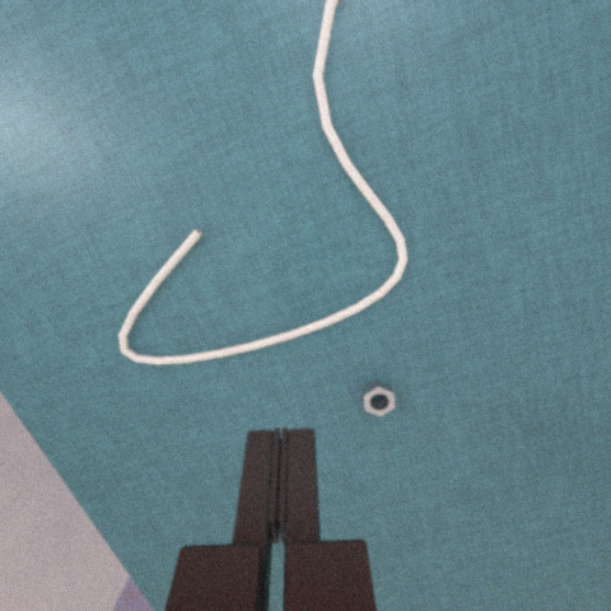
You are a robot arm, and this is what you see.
**Check which is nearer my gripper tips — the surface at column 82, row 369 or the nut at column 382, row 404.**
nut at column 382, row 404

**is the surface at column 535, row 140 more right than the gripper fingers
Return a boolean.**
true

**Find the distance between the surface at column 535, row 140 and the camera. (Unit: mm) A rough figure will do.**
180

